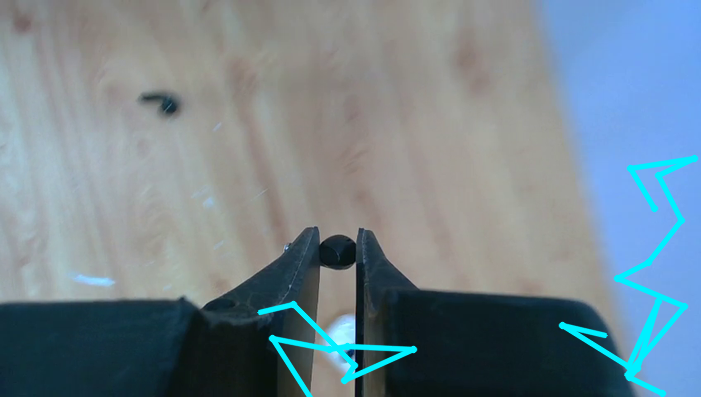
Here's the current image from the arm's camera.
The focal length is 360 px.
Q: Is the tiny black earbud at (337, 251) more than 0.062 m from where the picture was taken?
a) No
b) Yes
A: b
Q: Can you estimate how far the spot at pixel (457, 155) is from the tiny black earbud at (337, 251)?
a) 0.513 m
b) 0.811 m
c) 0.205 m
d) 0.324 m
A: d
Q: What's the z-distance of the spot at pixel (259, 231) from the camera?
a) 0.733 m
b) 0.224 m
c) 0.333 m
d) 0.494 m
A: c
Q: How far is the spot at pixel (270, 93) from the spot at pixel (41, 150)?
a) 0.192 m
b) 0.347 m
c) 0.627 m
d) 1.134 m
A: a
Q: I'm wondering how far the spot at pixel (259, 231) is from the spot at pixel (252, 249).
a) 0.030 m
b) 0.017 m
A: b
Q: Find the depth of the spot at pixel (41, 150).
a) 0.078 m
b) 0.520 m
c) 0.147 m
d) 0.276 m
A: d
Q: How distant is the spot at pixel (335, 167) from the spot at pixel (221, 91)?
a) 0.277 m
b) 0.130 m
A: b
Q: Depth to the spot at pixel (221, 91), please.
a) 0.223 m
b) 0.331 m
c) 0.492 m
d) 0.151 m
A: b
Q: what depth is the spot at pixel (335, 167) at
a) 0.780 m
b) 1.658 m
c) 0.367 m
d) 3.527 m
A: c
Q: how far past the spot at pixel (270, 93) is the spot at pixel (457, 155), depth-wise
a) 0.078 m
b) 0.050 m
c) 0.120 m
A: a
